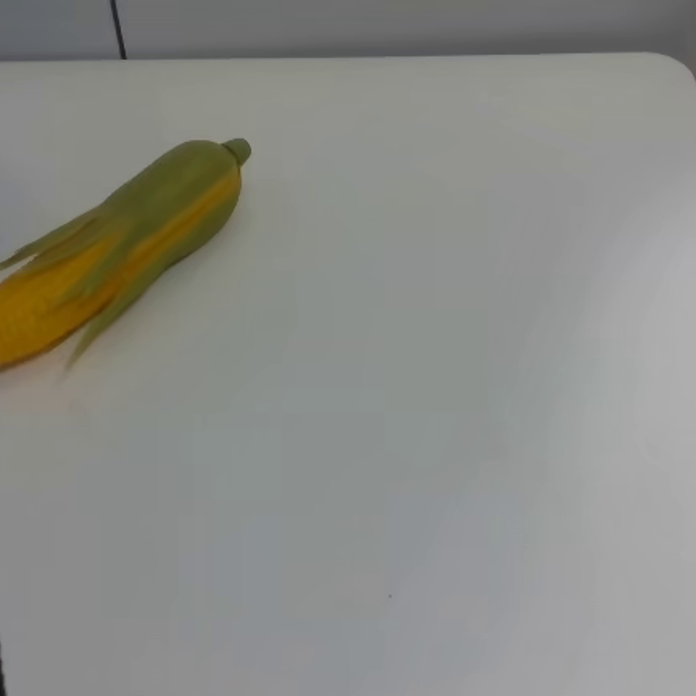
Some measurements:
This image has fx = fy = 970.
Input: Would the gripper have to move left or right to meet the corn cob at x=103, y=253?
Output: left
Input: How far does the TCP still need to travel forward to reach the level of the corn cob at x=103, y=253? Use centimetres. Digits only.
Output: 36.0
